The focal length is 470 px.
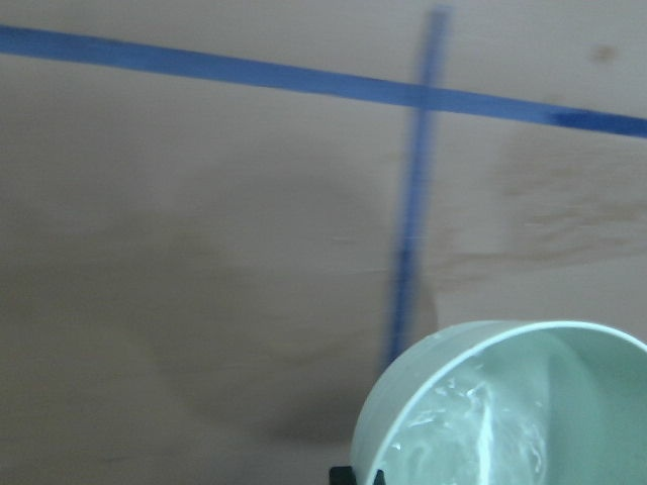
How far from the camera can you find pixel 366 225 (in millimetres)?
219

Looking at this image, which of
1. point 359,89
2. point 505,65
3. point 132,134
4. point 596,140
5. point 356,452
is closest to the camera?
point 356,452

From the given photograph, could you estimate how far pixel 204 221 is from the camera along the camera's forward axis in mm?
197

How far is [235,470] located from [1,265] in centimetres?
13.0

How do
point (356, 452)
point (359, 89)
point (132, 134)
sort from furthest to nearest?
point (359, 89)
point (132, 134)
point (356, 452)

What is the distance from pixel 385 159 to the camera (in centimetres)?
21.8

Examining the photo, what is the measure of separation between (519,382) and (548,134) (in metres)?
0.130

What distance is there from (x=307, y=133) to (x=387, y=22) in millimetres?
62

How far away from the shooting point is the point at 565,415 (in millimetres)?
190

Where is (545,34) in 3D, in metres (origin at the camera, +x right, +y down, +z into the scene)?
(0.111, -0.106, 0.235)

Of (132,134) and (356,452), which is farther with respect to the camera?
(132,134)

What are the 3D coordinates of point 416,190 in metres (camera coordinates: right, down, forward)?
(0.044, -0.026, 0.224)

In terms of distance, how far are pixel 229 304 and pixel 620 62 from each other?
24.0 centimetres

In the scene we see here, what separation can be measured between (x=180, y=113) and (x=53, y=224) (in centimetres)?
6.5

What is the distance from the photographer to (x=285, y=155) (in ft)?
0.668

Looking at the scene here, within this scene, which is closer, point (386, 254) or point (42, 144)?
point (42, 144)

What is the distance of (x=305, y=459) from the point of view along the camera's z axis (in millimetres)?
224

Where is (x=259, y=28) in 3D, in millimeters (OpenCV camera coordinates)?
(-27, -90, 194)

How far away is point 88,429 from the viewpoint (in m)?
0.193

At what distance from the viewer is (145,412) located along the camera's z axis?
19.9 cm

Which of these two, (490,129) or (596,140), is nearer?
(490,129)

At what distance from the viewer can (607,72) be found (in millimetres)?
249
